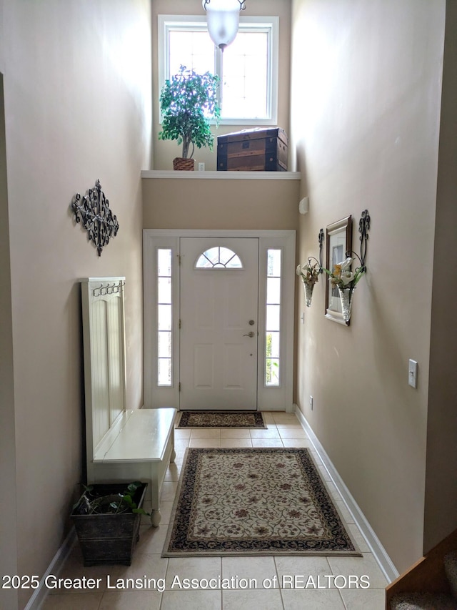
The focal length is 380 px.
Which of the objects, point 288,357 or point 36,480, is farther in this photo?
point 288,357

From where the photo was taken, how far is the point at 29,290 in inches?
64.9

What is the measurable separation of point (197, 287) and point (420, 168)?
2.85 meters

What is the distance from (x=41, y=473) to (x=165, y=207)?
296 cm

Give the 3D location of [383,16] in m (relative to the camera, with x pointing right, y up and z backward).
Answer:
(0.82, 1.52, -2.01)

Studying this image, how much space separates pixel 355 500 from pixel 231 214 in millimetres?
2885

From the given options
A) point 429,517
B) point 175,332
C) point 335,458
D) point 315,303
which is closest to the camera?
point 429,517

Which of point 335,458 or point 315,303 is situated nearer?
point 335,458

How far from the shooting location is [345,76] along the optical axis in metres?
2.60

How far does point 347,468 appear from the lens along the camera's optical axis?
2557 mm

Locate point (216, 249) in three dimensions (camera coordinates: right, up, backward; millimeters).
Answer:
(-129, 609, -4184)

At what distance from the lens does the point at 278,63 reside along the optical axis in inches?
179

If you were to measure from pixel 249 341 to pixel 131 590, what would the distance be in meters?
2.67

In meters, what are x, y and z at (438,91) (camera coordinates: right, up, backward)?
(0.82, 0.83, -1.49)

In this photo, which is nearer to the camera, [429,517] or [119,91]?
[429,517]

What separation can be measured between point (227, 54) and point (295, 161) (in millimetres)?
1763

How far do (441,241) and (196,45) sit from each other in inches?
175

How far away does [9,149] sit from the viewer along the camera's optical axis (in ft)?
4.85

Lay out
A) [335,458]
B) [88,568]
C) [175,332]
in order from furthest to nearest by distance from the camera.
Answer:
[175,332] → [335,458] → [88,568]

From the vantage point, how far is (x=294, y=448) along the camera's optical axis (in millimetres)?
3398

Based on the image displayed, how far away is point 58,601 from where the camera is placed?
1.79 meters

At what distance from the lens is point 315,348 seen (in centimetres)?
339

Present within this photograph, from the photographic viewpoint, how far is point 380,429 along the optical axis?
2027 mm
